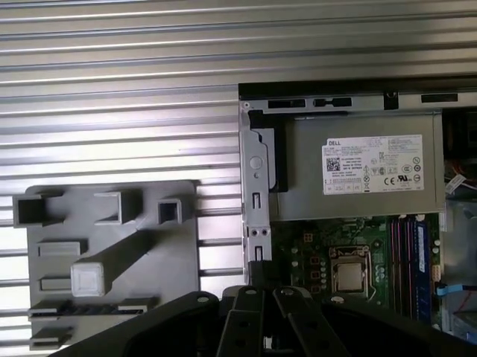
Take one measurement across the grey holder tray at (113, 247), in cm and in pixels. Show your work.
True size ≈ 21.7 cm
Edge pixels: (29, 268), (197, 260)
Size in the image = √((197 − 29)² + (268 − 260)²) = 168 px
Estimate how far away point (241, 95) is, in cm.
20.9
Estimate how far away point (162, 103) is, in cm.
37.6
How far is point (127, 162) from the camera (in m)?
0.38
